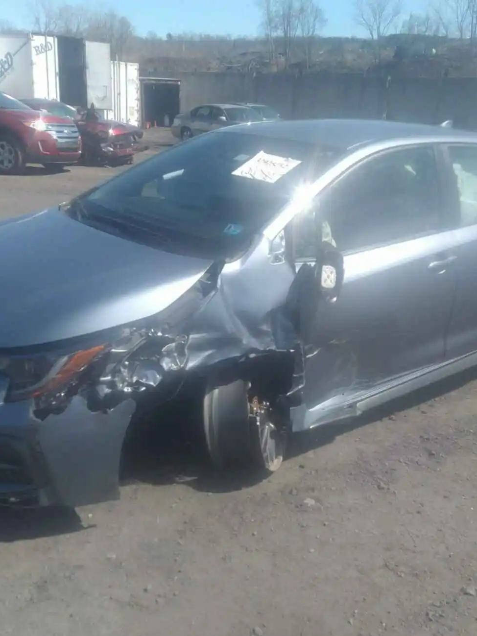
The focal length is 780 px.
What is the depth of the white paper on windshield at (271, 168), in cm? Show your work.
Edge pixels: (232, 174), (301, 161)
Physical size ~ 37.9 cm
Apparent size = sqrt((301 - 232)**2 + (174 - 161)**2) = 70 px
Distance = focal length * physical size / apparent size = 780 * 37.9 / 70 = 422.3 cm
